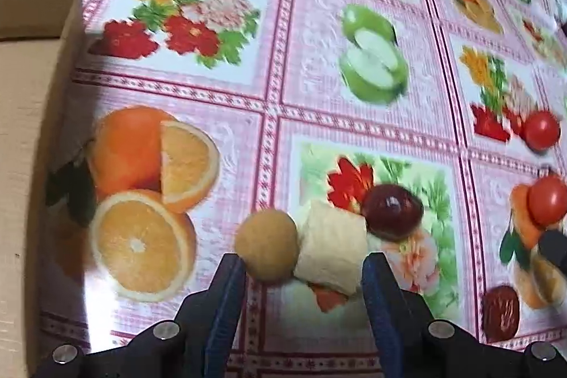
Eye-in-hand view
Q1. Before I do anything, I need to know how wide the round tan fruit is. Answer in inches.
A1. Approx. 1.0 inches.

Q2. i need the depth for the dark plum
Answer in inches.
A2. Approx. 5.9 inches.

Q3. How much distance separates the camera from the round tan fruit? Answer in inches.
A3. Approx. 5.1 inches.

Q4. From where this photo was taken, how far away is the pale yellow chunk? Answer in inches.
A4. Approx. 5.4 inches.

